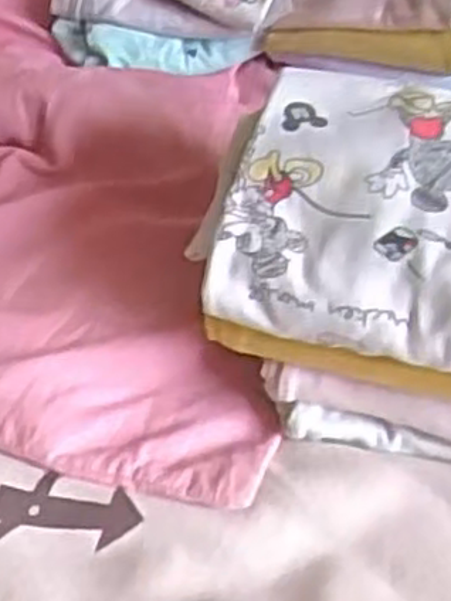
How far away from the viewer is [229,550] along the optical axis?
1.492ft

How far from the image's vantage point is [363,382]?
0.46 m

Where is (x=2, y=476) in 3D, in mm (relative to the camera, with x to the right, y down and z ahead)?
(-110, 86, 479)

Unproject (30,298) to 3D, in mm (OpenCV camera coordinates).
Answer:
(-105, -1, 515)

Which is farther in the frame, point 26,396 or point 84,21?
point 84,21

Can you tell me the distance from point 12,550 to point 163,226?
0.639ft

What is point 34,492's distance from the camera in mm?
475

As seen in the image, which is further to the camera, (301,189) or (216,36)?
(216,36)

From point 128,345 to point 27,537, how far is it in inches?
4.20

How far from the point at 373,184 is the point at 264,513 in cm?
16.2

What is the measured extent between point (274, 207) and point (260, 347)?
0.226ft

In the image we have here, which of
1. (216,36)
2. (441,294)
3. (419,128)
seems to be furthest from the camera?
(216,36)

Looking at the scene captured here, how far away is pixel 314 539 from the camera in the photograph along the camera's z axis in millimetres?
457

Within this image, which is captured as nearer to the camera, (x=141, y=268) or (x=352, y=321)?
(x=352, y=321)

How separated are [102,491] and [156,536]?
3.4cm

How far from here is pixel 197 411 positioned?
1.625 feet

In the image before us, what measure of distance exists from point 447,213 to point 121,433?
0.19 metres

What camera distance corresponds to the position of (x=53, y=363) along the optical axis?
48.9 centimetres

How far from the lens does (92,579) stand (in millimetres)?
444

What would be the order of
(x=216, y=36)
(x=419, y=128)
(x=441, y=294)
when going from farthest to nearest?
(x=216, y=36) > (x=419, y=128) > (x=441, y=294)

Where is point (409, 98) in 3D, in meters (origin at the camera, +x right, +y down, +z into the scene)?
(0.088, -0.096, 0.454)

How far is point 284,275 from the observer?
41.8cm

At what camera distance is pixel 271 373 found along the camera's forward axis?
1.554 ft
